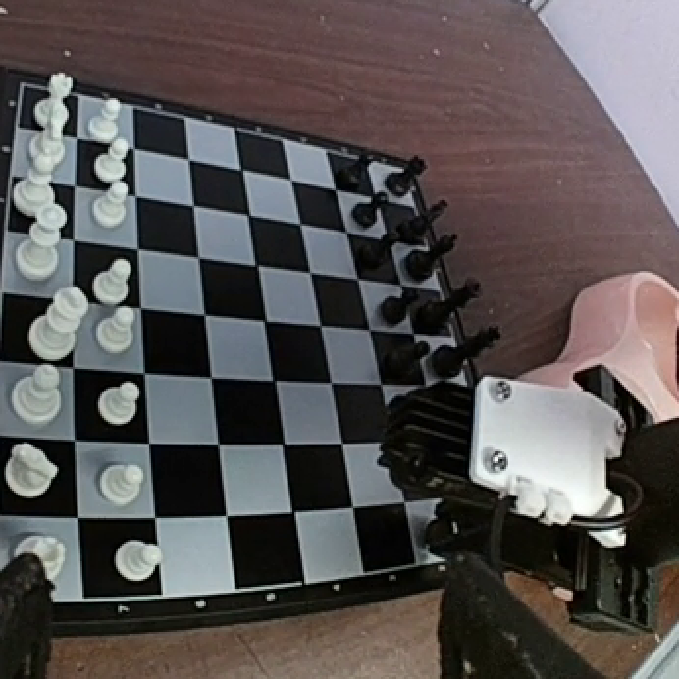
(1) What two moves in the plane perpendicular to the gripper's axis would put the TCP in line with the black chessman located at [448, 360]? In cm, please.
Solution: right 11.0 and down 11.3
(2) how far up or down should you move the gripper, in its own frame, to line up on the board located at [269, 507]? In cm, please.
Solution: down 12.7
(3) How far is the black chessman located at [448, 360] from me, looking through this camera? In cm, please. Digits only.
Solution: 35.1
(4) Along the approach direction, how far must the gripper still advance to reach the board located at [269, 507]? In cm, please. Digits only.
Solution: 13.9
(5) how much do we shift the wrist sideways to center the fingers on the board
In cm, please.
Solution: right 0.9
